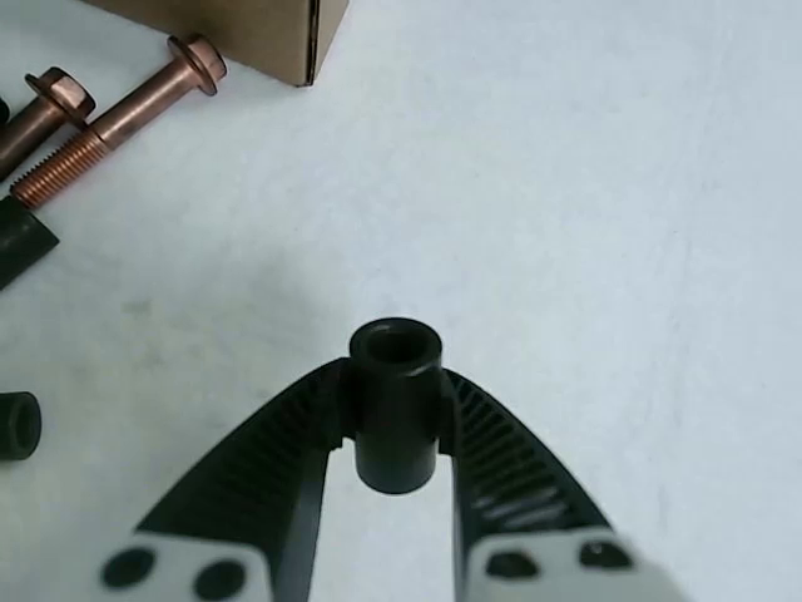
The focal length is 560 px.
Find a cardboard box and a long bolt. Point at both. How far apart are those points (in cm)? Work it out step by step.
Cardboard box: at (282, 38), depth ≈ 18.4 cm
Long bolt: at (196, 68), depth ≈ 18.3 cm
Offset across the image ≈ 3.0 cm
Depth offset = 18.4 - 18.3 = 0.1 cm
Total distance = √(offset across the image² + depth offset²) = √(3.0² + 0.1²) = 3.0 cm
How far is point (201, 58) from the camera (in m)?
0.183
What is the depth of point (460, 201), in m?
0.208
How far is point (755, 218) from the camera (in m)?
0.234
